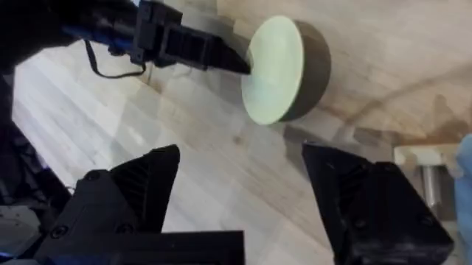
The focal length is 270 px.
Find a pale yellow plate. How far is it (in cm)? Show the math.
Location: (276, 52)
Edges: (263, 124), (284, 16)
Size in the image = √((284 − 263)² + (124 − 16)²) = 110 px
Actual size ≈ 11.4 cm
Depth = focal length × actual size / size in the image = 270 × 11.4 / 110 = 28.0 cm
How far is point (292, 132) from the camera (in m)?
0.316
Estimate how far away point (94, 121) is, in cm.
56.5
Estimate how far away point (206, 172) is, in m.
0.400
